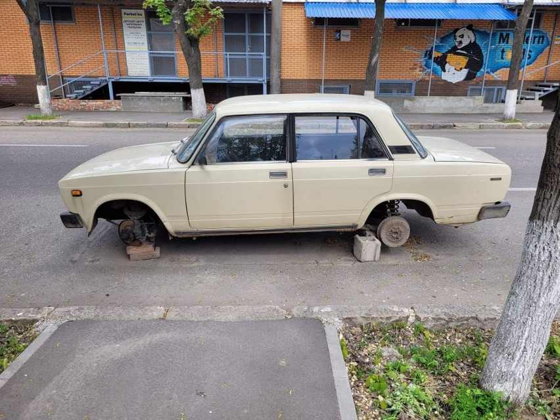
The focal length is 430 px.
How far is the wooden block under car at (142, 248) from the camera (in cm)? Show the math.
Edge pixels: (126, 249), (155, 246)
Actual size ~ 33.6 cm
Size in the image = sqrt((155 - 126)**2 + (249 - 246)**2) = 29 px
Distance from the camera = focal length * actual size / size in the image = 430 * 33.6 / 29 = 498.2 cm
